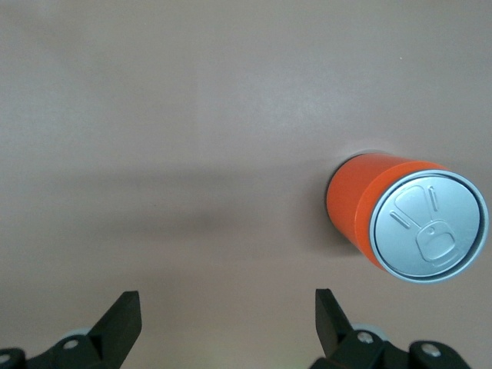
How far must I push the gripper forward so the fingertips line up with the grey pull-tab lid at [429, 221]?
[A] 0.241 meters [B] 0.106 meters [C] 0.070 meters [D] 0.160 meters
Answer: A
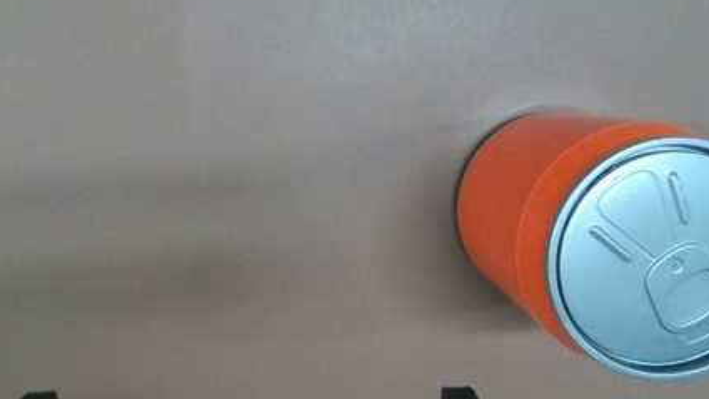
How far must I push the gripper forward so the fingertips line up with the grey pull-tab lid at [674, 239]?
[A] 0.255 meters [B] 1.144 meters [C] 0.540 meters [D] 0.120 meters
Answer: A
